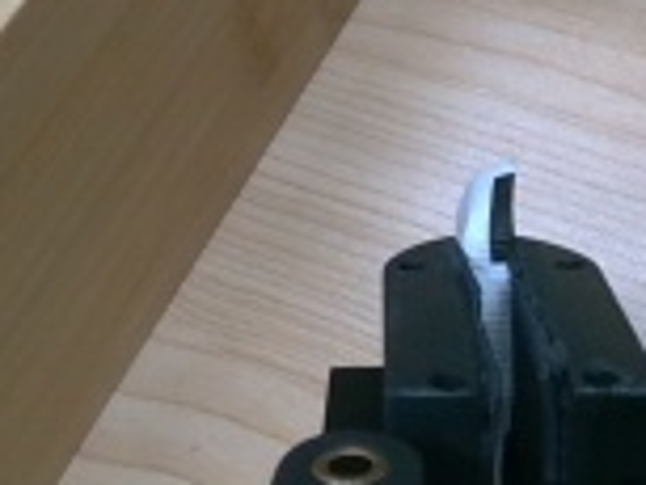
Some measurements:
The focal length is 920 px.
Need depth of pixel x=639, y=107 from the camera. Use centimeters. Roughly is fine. 19
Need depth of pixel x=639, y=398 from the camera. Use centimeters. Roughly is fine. 7
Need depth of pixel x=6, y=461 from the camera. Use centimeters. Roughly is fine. 17
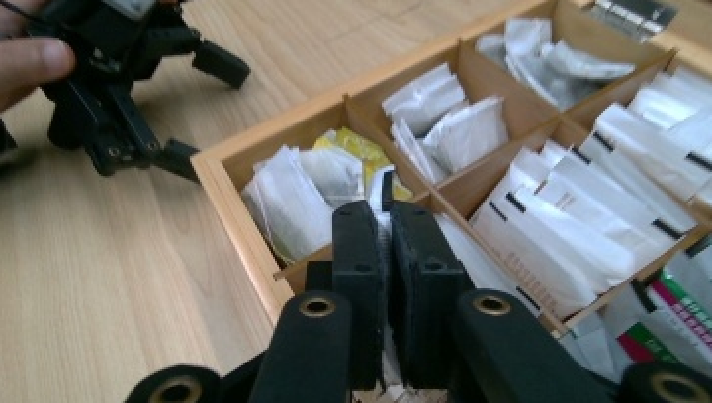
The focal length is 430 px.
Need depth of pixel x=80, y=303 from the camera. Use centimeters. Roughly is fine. 24
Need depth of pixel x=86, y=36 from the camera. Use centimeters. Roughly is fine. 23
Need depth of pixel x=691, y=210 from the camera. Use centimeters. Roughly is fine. 16
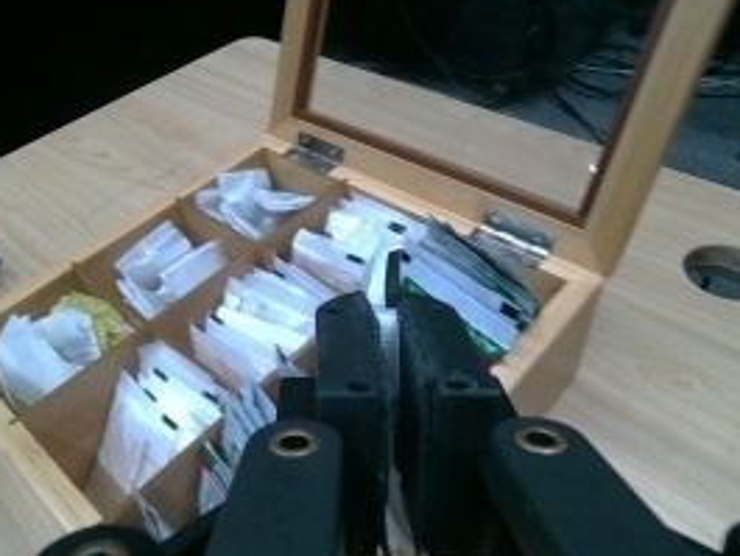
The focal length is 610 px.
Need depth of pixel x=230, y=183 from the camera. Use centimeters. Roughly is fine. 36
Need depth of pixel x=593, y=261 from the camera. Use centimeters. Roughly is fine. 28
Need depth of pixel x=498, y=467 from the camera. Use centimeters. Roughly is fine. 7
